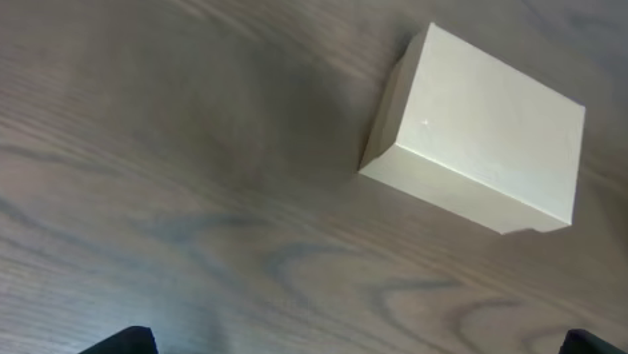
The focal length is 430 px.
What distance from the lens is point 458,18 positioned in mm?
550

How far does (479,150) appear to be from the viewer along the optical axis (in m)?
0.384

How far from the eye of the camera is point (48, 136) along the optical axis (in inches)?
15.64

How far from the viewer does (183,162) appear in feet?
1.375

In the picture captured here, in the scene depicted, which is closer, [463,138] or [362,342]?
[463,138]

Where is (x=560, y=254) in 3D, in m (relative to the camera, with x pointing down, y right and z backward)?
(0.095, 0.302, -0.498)

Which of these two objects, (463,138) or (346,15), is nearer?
(463,138)

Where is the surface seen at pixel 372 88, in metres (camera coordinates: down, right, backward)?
(-0.099, 0.068, -0.491)

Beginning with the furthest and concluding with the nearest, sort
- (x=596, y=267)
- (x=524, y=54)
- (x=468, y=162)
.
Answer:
1. (x=524, y=54)
2. (x=596, y=267)
3. (x=468, y=162)

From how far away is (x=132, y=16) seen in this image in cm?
44.4

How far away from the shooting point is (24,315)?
14.09 inches

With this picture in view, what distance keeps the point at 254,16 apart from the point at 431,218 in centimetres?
28.9

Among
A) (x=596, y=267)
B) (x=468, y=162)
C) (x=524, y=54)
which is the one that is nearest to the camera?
(x=468, y=162)

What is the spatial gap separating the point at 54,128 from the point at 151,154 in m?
0.081

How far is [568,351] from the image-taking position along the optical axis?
8.4cm

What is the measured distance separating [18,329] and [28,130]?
165 millimetres

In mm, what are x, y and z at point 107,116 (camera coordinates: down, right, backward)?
(-54, -186, -414)

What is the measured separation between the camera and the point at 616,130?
575mm

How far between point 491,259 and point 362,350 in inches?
7.21

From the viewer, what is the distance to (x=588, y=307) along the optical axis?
489 millimetres

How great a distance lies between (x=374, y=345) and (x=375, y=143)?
200 mm

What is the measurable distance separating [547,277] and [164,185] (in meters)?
0.434

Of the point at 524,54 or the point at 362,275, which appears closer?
the point at 362,275
